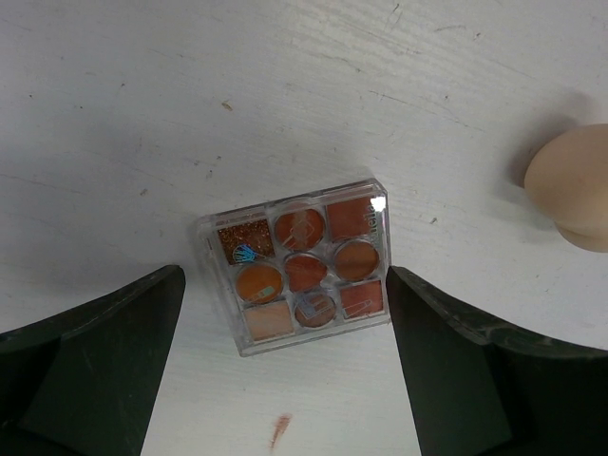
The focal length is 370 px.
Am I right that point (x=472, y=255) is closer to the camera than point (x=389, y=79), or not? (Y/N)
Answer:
N
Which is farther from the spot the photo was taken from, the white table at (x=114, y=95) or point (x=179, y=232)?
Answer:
Point (x=179, y=232)
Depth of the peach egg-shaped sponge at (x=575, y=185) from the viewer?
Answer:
12.6 centimeters
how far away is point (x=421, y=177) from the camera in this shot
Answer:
14.6 centimeters
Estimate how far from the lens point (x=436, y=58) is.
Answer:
12.6 centimeters
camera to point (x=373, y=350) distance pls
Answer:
18.7 centimeters
